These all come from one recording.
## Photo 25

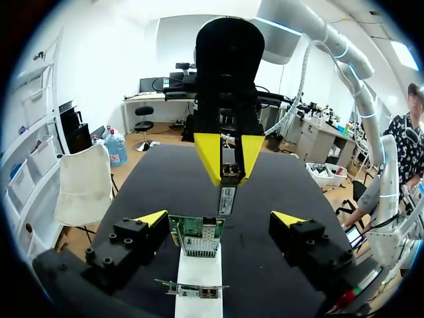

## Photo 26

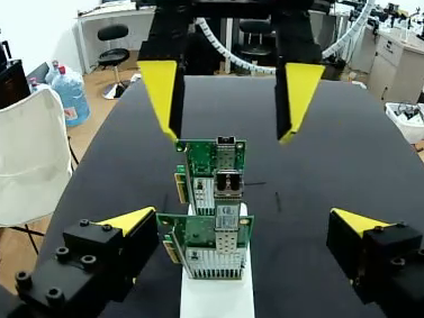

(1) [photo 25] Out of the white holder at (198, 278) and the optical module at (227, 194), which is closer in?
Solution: optical module
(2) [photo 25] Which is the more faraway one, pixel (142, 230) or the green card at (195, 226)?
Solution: green card at (195, 226)
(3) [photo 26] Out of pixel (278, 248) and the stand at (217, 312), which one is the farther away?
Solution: pixel (278, 248)
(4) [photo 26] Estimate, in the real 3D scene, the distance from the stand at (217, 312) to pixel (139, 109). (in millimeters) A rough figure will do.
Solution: 436
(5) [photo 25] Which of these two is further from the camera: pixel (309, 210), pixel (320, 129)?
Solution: pixel (320, 129)
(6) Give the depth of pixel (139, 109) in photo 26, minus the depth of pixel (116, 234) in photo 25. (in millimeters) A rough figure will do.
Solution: 455
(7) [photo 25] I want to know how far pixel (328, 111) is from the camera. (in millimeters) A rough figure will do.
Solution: 2009
